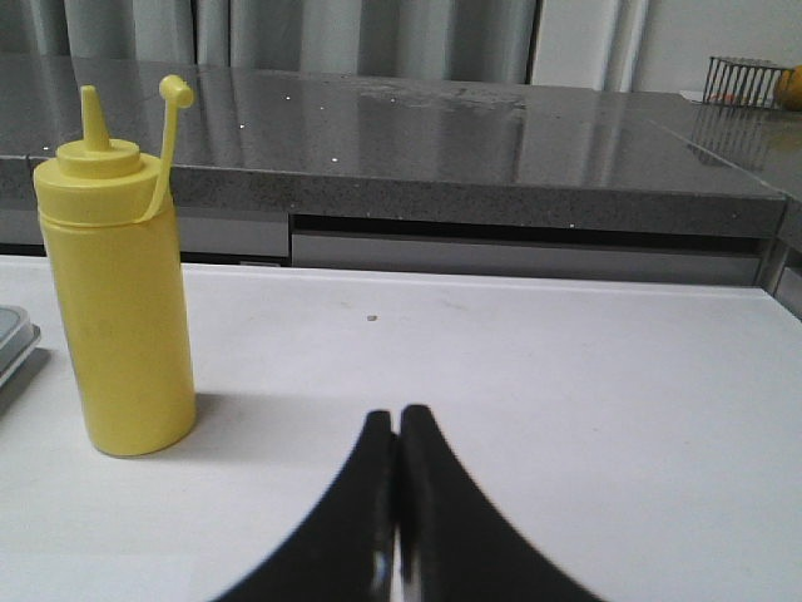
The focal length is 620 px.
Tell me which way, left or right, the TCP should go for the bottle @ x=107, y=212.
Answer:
Left
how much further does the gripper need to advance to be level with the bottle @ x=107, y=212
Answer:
19.0 centimetres
